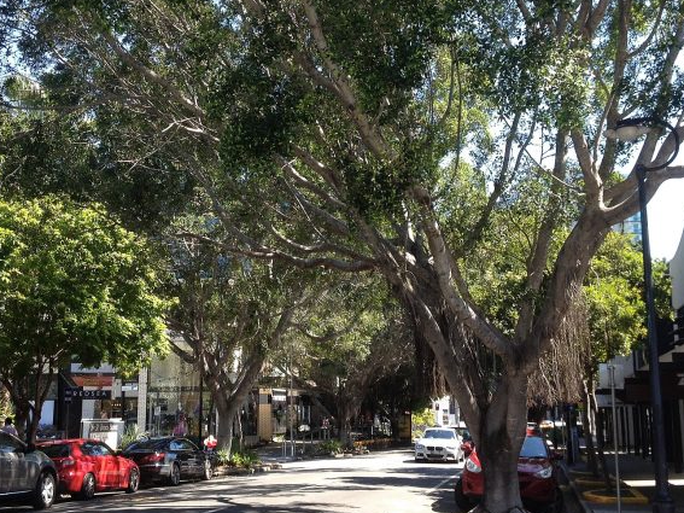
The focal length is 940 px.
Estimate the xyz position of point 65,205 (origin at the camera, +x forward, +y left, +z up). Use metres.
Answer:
(19.69, 5.84, 1.07)

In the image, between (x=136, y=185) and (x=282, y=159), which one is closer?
(x=282, y=159)

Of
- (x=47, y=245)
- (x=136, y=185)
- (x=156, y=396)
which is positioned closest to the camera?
(x=136, y=185)

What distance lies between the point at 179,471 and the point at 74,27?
16.6m

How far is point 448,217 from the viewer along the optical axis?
61.6 feet

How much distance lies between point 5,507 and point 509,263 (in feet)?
43.2

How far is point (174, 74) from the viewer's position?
15907 mm

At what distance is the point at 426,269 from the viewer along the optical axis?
630 inches

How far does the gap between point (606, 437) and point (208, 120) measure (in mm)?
51598

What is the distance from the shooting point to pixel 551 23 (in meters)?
12.8

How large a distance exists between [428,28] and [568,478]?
2009cm

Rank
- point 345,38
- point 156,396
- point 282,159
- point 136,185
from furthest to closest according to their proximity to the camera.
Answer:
point 156,396 > point 136,185 > point 282,159 > point 345,38

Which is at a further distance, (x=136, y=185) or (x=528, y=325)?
(x=136, y=185)

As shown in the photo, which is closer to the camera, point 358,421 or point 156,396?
point 156,396

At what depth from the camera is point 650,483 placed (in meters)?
26.7

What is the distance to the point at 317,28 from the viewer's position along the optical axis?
12.7 metres

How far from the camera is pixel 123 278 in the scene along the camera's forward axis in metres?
24.5

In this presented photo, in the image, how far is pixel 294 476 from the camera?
1185 inches

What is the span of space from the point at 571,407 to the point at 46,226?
25165mm

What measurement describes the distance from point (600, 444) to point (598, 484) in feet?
19.3

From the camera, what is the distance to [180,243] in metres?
24.7

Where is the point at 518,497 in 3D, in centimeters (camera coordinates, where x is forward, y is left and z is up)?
(1552, -283, -388)

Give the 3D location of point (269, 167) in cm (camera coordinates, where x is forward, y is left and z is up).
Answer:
(1310, 101, 125)
